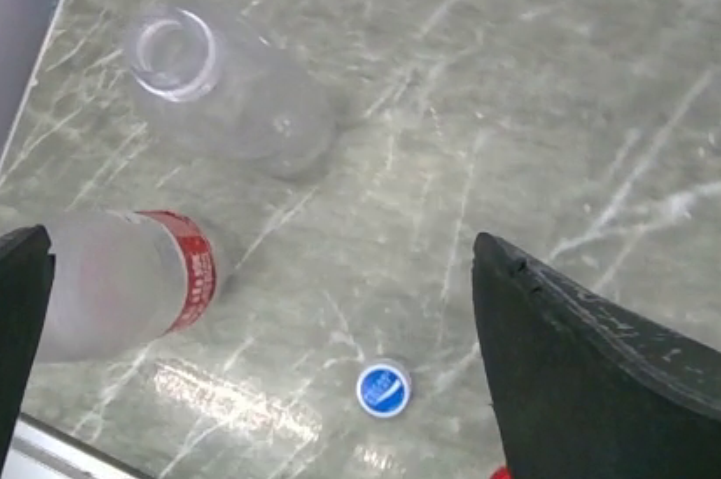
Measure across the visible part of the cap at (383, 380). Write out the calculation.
Actual size ~ 3.1 cm
Edges: (383, 360), (383, 416)
Apparent size = 416 - 360 = 56 px
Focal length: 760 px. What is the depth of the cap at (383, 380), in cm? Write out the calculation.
Depth = focal length * actual size / apparent size = 760 * 3.1 / 56 = 42.1 cm
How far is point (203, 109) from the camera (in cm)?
27.8
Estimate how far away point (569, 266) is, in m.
0.420
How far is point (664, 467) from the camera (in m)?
0.073
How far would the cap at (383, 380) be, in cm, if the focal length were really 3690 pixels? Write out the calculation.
Depth = focal length * actual size / apparent size = 3690 * 3.1 / 56 = 204.3 cm
